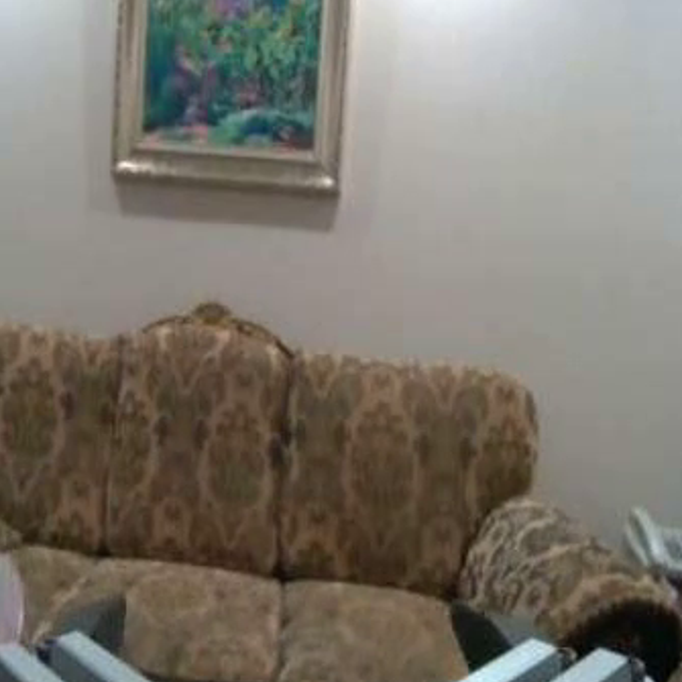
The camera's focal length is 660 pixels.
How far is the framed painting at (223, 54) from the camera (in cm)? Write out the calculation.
Real size ≈ 80.2 cm
Edges: (117, 48), (347, 62)
Size in pixels = √((347 − 117)² + (62 − 48)²) = 230 px
Distance = focal length × real size / size in pixels = 660 × 80.2 / 230 = 230.1 cm
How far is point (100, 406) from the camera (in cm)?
212.9
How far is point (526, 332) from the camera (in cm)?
228.3
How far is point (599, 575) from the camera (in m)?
1.41
